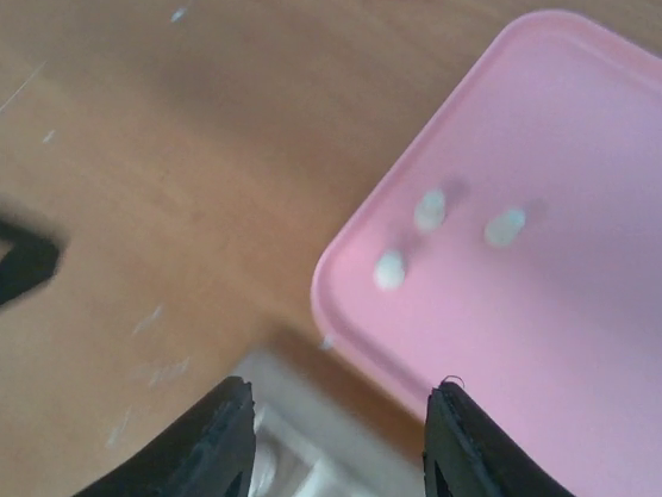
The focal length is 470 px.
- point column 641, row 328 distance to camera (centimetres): 22.1
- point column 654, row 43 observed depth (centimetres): 25.5
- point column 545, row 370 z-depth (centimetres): 22.1
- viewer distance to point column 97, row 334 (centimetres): 24.7
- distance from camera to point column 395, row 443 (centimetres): 22.3
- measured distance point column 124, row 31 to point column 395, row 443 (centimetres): 28.7
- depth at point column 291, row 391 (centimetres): 20.8
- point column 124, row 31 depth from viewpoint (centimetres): 28.9
